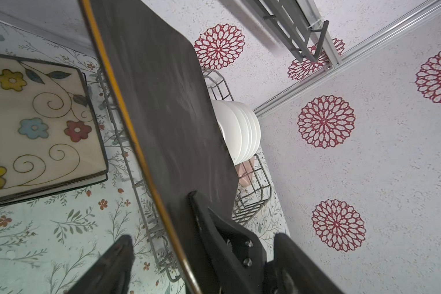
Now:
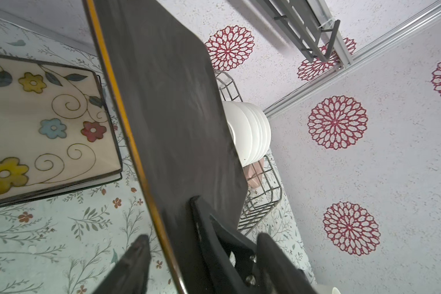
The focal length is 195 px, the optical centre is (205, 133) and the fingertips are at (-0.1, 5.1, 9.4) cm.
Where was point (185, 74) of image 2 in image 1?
[175, 74]
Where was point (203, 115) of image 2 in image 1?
[194, 114]
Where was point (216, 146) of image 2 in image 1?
[208, 143]
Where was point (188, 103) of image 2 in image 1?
[179, 102]
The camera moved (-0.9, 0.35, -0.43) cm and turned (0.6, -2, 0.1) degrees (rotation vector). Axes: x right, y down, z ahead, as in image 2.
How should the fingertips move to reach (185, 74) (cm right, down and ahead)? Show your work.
In image 1: (175, 74)
Lens distortion: small
With the camera's turn undone = (175, 74) rotated by (-0.6, 2, -0.1) degrees = (182, 77)
Parallax in x = 182 - 185 = -3 px, too small to triangulate
Depth ≈ 18.0 cm
Right of the camera ≈ -1.8 cm
Down from the camera ≈ -5.1 cm
From the fingertips = (right, down, depth) - fingertips = (-1.8, -5.1, 18.0) - (-0.1, 5.1, 9.4) = (-1.7, -10.2, 8.6) cm
Between the fingers? no
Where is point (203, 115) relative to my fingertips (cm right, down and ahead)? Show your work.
In image 1: (194, 114)
Lens distortion: small
With the camera's turn undone = (194, 114) rotated by (-0.6, 2, -0.1) degrees = (201, 116)
Parallax in x = 201 - 203 = -2 px, too small to triangulate
Depth ≈ 19.6 cm
Right of the camera = (x - centre x) × depth / focal length = (203 - 205) × 19.6 / 195 = -0.2 cm
Down from the camera = (y - centre y) × depth / focal length = (115 - 133) × 19.6 / 195 = -1.8 cm
From the fingertips = (right, down, depth) - fingertips = (-0.2, -1.8, 19.6) - (-0.1, 5.1, 9.4) = (-0.1, -6.9, 10.2) cm
Between the fingers? no
